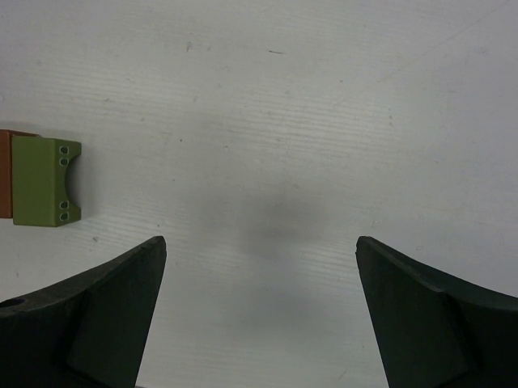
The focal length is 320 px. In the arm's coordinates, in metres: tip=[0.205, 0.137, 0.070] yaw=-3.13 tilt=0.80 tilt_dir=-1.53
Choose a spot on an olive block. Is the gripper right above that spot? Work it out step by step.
Olive block: pixel (45, 181)
Spot straight below the gripper: (267, 214)
Gap right in the picture ~ -0.147 m
Gap up in the picture ~ 0.026 m
Picture right, in the arm's axes = (cos(yaw), sin(yaw)) = (cos(-3.13), sin(-3.13)) = (-1.000, -0.012)
Picture up, in the arm's axes = (-sin(yaw), cos(yaw)) = (0.012, -1.000)
Move = gap right * picture right + gap up * picture up = -0.147 * (-1.000, -0.012) + 0.026 * (0.012, -1.000) = (0.147, -0.024) m
Goal = tip + move = (0.205, 0.137) + (0.147, -0.024) = (0.352, 0.113) m
Length of the move = sqrt(0.147**2 + (-0.024)**2) = 0.149 m
Lined up (within 0.02 m)? 0.149 >= 0.02, so no
